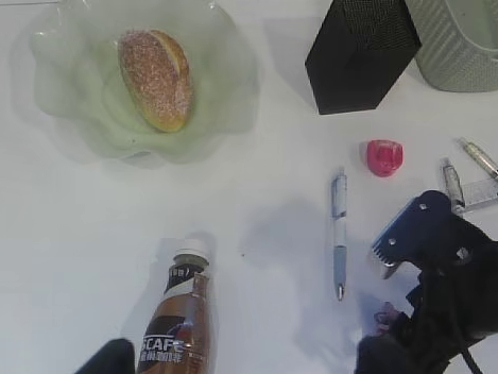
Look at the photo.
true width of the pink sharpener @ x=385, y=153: 3.8 cm.
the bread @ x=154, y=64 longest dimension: 9.7 cm.
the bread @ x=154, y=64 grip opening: 6.3 cm.
